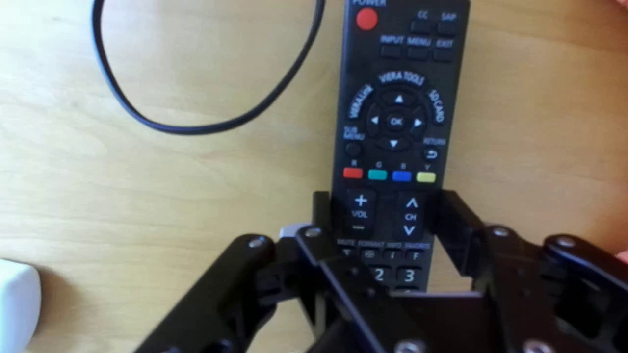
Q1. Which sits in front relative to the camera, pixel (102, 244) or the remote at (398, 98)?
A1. The remote at (398, 98).

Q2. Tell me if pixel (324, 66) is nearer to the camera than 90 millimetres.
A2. Nope.

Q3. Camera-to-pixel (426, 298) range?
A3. 95 millimetres.

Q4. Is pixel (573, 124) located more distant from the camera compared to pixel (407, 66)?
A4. Yep.

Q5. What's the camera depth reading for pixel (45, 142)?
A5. 180 millimetres.

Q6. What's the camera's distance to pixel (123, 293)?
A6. 203 millimetres.

